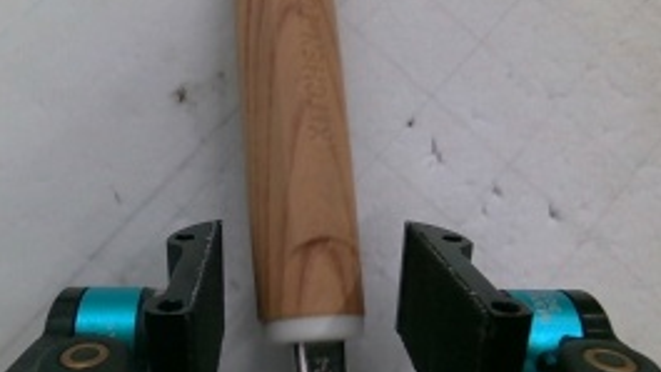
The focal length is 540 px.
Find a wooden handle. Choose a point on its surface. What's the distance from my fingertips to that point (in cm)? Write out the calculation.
Where the fingertips would meet: at (308, 278), depth ≈ 11.4 cm
Wooden handle: at (300, 131), depth ≈ 10.9 cm
Forward = object depth - fingertip depth = 10.9 - 11.4 = -0.5 cm
Right of the fingertips ≈ -0.2 cm
Down from the fingertips ≈ -3.0 cm
Total distance = sqrt(forward^2 + right^2 + down^2) = sqrt((-0.5)^2 + (-0.2)^2 + (-3.0)^2) = 3.0 cm
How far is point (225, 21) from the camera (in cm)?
12.7
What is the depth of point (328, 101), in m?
0.107
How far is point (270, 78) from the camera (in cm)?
11.2
